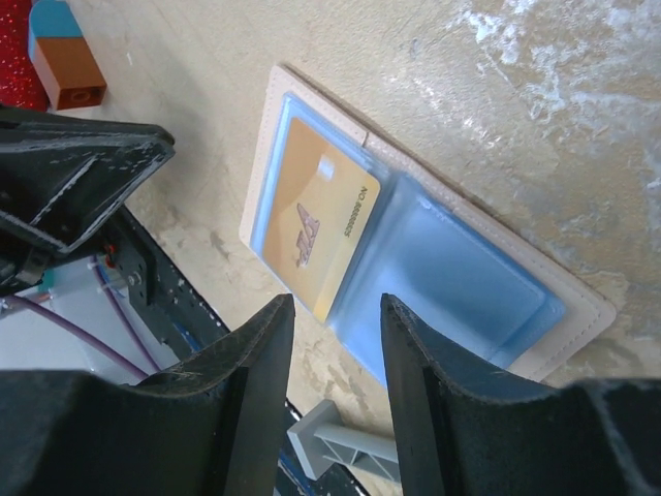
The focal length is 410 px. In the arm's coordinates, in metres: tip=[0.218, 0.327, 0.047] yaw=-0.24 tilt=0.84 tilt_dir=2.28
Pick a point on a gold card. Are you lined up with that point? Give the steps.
Gold card: at (324, 200)
Where the gripper would land, going straight down: (380, 277)
Error right in the picture ≈ -0.029 m
Error up in the picture ≈ 0.027 m
Picture right, in the arm's axes = (cos(yaw), sin(yaw)) = (cos(-0.24), sin(-0.24)) = (0.971, -0.238)
Picture up, in the arm's axes = (-sin(yaw), cos(yaw)) = (0.238, 0.971)
Move = error right × picture right + error up × picture up = -0.029 × (0.971, -0.238) + 0.027 × (0.238, 0.971) = (-0.022, 0.033) m
Target = tip + move = (0.218, 0.327) + (-0.022, 0.033) = (0.196, 0.360) m
Length of the move = √((-0.022)² + 0.033²) = 0.040 m
Lined up (within 0.02 m)? 0.040 ≥ 0.02, so no
